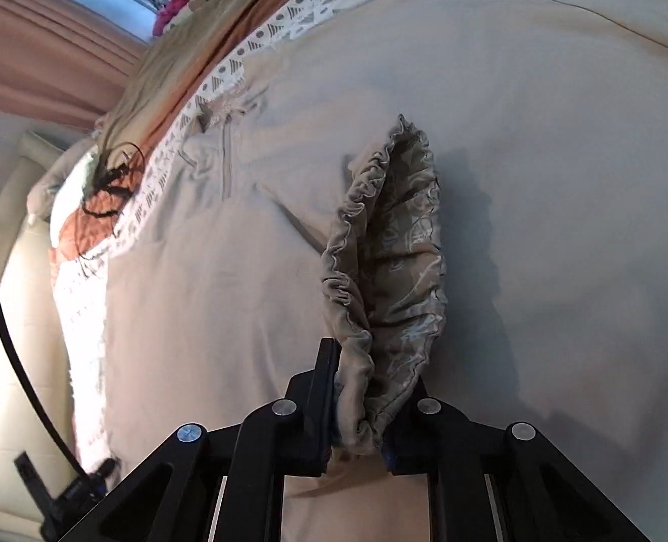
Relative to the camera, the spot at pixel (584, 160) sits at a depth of 8.2cm.
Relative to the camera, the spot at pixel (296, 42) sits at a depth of 28.5cm.
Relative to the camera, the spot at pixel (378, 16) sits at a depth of 21.3cm.
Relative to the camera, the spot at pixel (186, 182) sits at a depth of 32.9cm.
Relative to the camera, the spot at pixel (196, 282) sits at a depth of 23.2cm.
